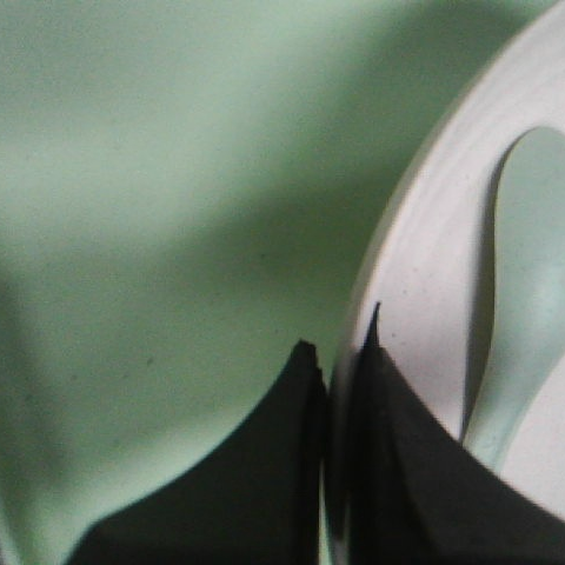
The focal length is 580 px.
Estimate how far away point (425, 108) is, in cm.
21.5
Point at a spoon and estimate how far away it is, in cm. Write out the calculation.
Pixel: (547, 212)
Endpoints: (525, 410), (562, 135)
Size in pixels = sqrt((562 - 525)**2 + (410 - 135)**2) = 277 px
Real size ~ 8.3 cm
Depth = focal length * real size / size in pixels = 580 * 8.3 / 277 = 17.4 cm
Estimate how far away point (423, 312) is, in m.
0.153
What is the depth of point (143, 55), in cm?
16.7
